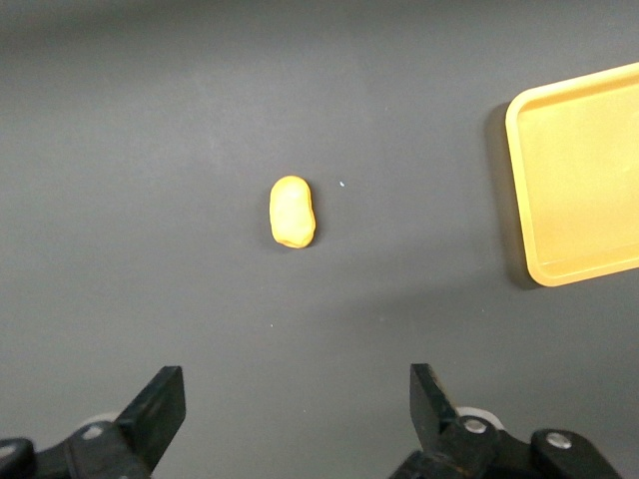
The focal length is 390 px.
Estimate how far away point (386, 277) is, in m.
0.553
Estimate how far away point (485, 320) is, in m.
0.564
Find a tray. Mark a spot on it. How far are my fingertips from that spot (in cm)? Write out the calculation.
Where the fingertips would meet: pixel (298, 390), depth ~ 16.4 cm
Tray: pixel (571, 129), depth ~ 51.7 cm
Forward = object depth - fingertip depth = 51.7 - 16.4 = 35.3 cm
Right of the fingertips ~ 34.6 cm
Down from the fingertips ~ -21.7 cm
Distance = sqrt(forward**2 + right**2 + down**2) = sqrt(35.3**2 + 34.6**2 + (-21.7)**2) = 54.0 cm
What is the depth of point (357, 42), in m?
0.502
